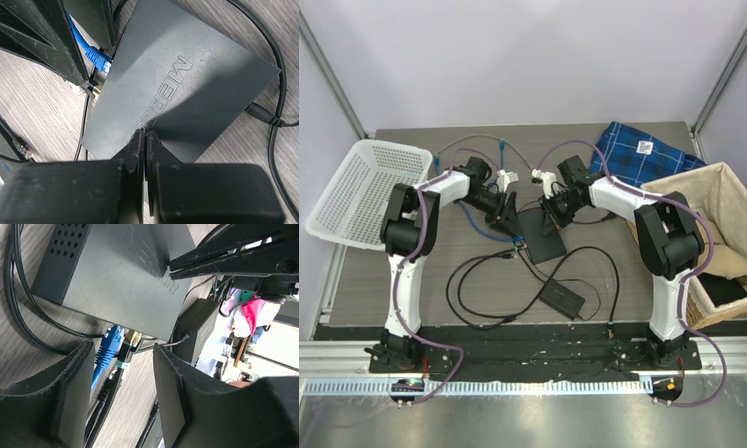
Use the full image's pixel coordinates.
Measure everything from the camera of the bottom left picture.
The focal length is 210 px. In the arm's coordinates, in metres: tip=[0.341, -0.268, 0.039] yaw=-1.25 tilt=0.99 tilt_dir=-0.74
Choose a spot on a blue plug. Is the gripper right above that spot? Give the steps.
Blue plug: pixel (109, 343)
Spot straight below the gripper: (112, 341)
Offset right in the image ≈ -0.003 m
Offset up in the image ≈ 0.000 m
Image right, in the arm's axes = (cos(yaw), sin(yaw)) = (cos(-1.25), sin(-1.25)) = (0.315, -0.949)
Image up, in the arm's axes = (-sin(yaw), cos(yaw)) = (0.949, 0.315)
Move = offset right × image right + offset up × image up = -0.003 × (0.315, -0.949) + 0.000 × (0.949, 0.315) = (-0.001, 0.003) m
Target = tip + move = (0.341, -0.268) + (-0.001, 0.003) = (0.340, -0.265) m
Distance to move = √((-0.001)² + 0.003²) = 0.003 m
Lined up (within 0.02 m)? 0.003 < 0.02, so yes
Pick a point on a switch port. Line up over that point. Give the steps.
Switch port: pixel (119, 322)
Spot straight below the gripper: (112, 341)
Offset right in the image ≈ -0.004 m
Offset up in the image ≈ 0.020 m
Image right, in the arm's axes = (cos(yaw), sin(yaw)) = (cos(-1.25), sin(-1.25)) = (0.315, -0.949)
Image up, in the arm's axes = (-sin(yaw), cos(yaw)) = (0.949, 0.315)
Move = offset right × image right + offset up × image up = -0.004 × (0.315, -0.949) + 0.020 × (0.949, 0.315) = (0.018, 0.010) m
Target = tip + move = (0.341, -0.268) + (0.018, 0.010) = (0.359, -0.258) m
Distance to move = √(0.018² + 0.010²) = 0.021 m
Lined up already (within 0.02 m)? 0.021 ≥ 0.02, so no
